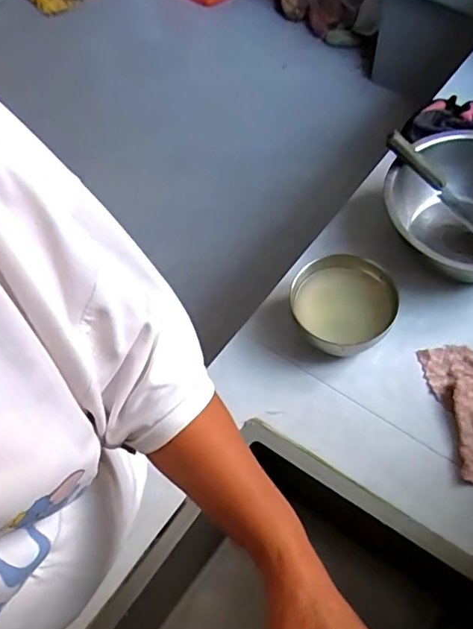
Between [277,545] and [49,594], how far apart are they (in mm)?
215

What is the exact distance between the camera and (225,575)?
720 mm

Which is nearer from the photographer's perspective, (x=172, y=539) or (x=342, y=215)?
(x=172, y=539)

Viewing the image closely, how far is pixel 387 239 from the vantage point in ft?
2.60

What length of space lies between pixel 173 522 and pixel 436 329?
453mm

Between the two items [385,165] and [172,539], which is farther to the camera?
[385,165]

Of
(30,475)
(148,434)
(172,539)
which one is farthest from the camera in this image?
(172,539)

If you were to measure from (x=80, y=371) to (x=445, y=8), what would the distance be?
1.84m

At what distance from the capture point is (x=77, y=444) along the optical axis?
0.33m

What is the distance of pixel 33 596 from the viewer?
0.38 metres

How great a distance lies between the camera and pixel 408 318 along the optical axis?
716mm

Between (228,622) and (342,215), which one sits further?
(342,215)

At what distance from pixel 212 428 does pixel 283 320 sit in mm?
376

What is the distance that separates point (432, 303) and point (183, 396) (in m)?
0.50

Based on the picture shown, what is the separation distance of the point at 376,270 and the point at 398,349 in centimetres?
11.8

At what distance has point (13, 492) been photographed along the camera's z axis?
280 mm

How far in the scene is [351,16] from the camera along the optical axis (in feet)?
6.92

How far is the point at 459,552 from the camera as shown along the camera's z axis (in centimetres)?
52.7

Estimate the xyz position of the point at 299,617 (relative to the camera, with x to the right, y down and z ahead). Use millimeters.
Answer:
(41, 199, 288)

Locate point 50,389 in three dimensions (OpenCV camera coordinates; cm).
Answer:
(-11.1, 5.0, 31.2)

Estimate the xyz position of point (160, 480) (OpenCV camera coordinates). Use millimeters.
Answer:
(-96, 220, 621)

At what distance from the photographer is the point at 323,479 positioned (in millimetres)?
599

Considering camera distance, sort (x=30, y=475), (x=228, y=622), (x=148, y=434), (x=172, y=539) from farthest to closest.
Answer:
(x=228, y=622)
(x=172, y=539)
(x=148, y=434)
(x=30, y=475)
